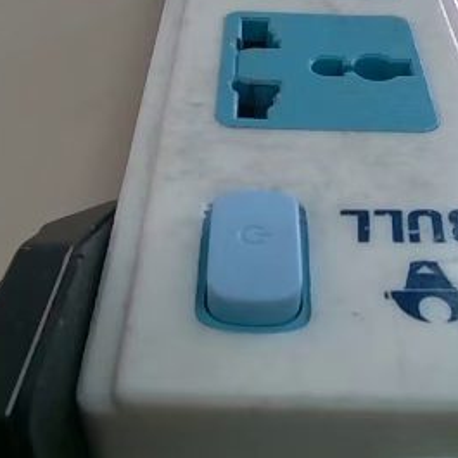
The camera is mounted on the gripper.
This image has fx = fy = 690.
Prompt: Looking at the picture, what's the actual width of the blue switch, in m? Just the number.
Response: 0.012

Prompt: Compute the depth of the blue switch in camera coordinates. Use m. Just the number.
Response: 0.074

